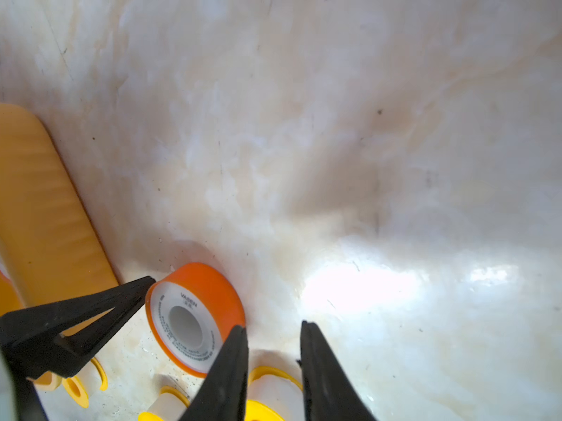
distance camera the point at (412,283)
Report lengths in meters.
Somewhere near 0.118 meters.
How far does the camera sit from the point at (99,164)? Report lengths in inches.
About 7.6 inches.
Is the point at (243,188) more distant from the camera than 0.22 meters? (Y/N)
N.
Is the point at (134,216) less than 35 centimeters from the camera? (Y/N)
Y.
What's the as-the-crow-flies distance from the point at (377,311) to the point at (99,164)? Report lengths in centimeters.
roughly 23.2 centimeters
